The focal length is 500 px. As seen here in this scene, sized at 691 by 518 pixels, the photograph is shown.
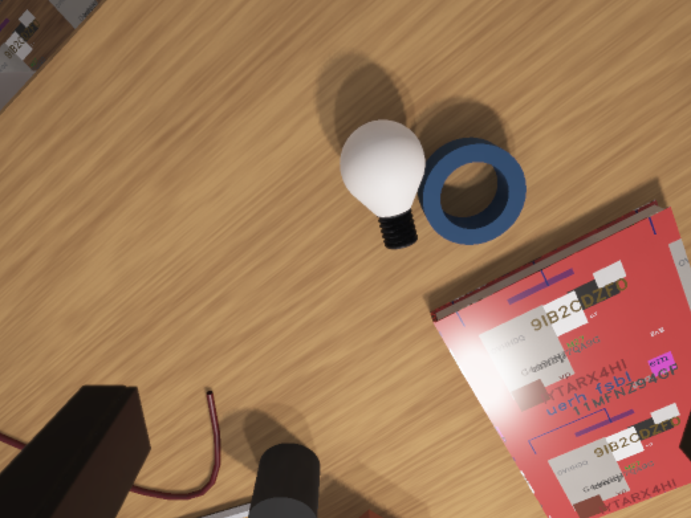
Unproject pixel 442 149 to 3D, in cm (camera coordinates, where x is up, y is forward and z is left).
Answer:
(5.2, 23.9, -4.6)

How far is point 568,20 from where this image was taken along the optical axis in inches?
8.80

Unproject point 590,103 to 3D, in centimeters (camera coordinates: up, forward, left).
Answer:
(7.3, 23.7, -11.5)

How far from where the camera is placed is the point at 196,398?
11.80 inches

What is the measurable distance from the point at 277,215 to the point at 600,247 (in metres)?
0.163

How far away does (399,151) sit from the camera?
21.0cm

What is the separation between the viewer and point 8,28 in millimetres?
937

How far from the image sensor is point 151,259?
26.6cm

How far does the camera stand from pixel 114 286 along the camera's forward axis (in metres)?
0.272

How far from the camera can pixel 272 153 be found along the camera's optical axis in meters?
0.245

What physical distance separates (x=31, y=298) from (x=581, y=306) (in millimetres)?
297

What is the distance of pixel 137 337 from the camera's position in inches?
11.17

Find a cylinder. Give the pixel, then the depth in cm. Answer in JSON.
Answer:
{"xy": [285, 496], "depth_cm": 27.4}

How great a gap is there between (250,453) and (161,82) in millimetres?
223

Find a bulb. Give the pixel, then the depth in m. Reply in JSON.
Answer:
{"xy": [385, 176], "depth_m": 0.211}

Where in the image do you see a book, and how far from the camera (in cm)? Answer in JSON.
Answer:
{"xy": [590, 364], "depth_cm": 27.5}
